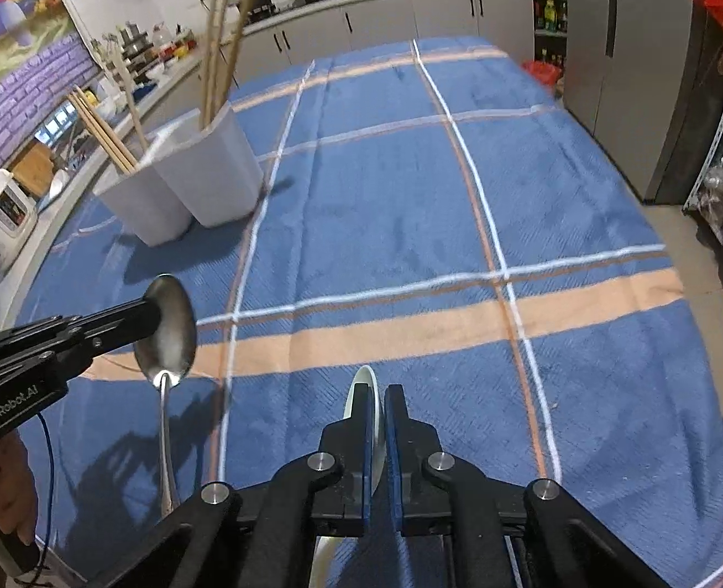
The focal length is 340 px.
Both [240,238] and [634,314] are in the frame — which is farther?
[240,238]

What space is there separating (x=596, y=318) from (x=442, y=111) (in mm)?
266

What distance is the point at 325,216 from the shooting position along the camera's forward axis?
0.873 ft

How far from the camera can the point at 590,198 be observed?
212mm

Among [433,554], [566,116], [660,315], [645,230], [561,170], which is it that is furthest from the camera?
[566,116]

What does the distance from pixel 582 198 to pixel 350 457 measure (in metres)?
0.248

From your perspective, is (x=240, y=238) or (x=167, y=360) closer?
(x=167, y=360)

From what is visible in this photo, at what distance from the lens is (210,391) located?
0.675 feet

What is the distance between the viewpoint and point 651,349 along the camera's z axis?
0.143 meters

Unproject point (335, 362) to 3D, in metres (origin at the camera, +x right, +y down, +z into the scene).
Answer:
(-0.015, 0.040, 0.195)

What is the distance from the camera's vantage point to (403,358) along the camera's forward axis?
18.6 cm

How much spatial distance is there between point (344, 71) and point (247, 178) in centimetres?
31.6

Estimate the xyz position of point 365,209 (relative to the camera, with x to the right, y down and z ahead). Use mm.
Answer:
(3, -65, 260)

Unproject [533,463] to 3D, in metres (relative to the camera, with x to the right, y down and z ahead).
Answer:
(0.084, 0.083, 0.136)

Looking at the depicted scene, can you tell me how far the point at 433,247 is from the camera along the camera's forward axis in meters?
0.224

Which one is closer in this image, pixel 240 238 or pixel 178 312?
pixel 178 312

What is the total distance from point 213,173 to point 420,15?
2.042 m

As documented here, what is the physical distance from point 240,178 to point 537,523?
0.294 metres

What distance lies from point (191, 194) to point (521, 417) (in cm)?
29.5

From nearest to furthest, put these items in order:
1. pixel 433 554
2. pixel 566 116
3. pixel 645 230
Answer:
pixel 433 554
pixel 645 230
pixel 566 116

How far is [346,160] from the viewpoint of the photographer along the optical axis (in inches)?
11.97

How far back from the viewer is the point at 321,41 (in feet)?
5.382

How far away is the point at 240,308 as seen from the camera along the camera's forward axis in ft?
0.778
